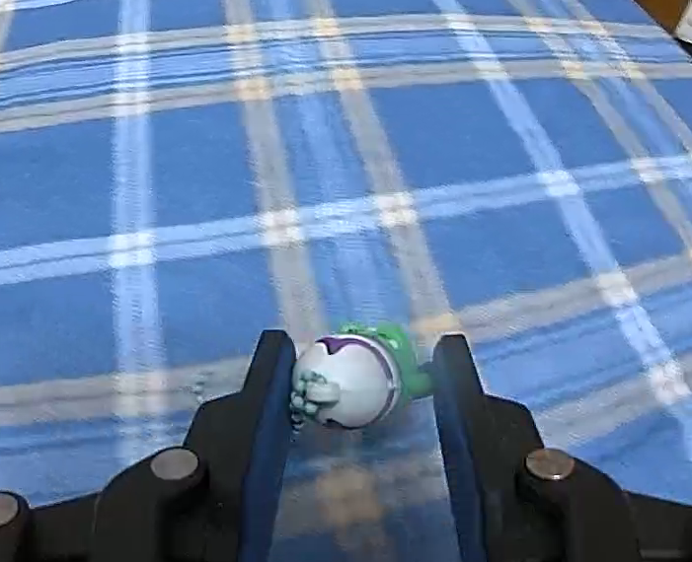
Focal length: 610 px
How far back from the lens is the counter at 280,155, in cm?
20.2 centimetres from the camera.
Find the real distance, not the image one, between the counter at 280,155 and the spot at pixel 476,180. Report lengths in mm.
The distance is about 68 millimetres.
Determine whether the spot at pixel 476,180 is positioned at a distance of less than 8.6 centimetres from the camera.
nope
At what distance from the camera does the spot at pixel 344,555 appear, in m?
0.133 metres or so.
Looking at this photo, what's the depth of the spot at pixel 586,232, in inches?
Somewhere near 7.9 inches.
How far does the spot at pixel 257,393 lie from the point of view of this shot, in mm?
Depth: 99 millimetres.
